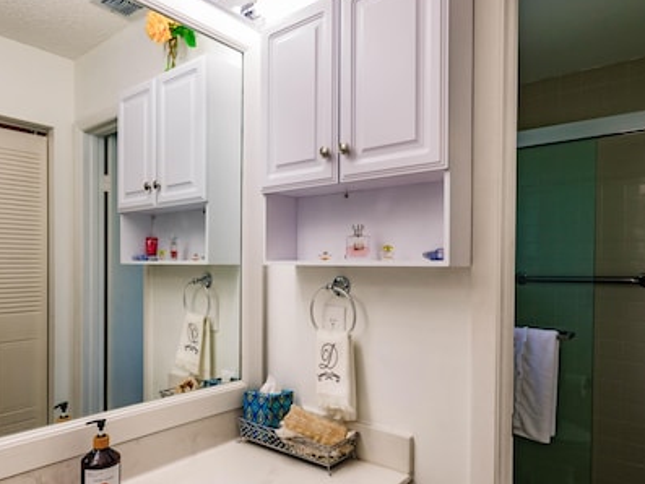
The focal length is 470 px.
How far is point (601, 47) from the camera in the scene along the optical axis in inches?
89.1

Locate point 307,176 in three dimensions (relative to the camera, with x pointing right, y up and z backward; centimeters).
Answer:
(-4, 17, -128)

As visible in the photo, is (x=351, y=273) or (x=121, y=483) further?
(x=351, y=273)

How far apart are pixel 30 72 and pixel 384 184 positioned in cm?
88

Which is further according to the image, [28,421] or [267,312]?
[267,312]

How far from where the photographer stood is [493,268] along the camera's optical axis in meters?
1.14

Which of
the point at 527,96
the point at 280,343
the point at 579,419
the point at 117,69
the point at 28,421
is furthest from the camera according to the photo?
the point at 527,96

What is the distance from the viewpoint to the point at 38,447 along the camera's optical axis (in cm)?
98

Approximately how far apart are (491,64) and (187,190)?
2.93ft

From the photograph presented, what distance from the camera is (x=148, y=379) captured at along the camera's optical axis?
1291 millimetres

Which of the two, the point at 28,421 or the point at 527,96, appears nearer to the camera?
the point at 28,421

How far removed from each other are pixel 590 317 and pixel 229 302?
1797 millimetres

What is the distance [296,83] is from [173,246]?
0.59 meters

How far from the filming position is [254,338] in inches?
61.1

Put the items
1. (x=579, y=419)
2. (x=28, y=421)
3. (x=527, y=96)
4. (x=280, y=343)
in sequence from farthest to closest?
(x=527, y=96) → (x=579, y=419) → (x=280, y=343) → (x=28, y=421)

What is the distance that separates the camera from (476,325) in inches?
45.7

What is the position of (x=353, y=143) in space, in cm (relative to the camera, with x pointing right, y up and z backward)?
(7, 24, -120)

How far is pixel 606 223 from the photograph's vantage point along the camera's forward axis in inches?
96.0

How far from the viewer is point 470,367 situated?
117 cm

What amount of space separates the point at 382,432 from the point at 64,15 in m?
1.33

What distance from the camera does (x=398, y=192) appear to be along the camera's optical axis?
131cm

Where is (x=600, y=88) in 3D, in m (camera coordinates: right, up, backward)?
(1.39, 0.76, -2.49)

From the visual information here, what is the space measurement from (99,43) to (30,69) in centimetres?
20
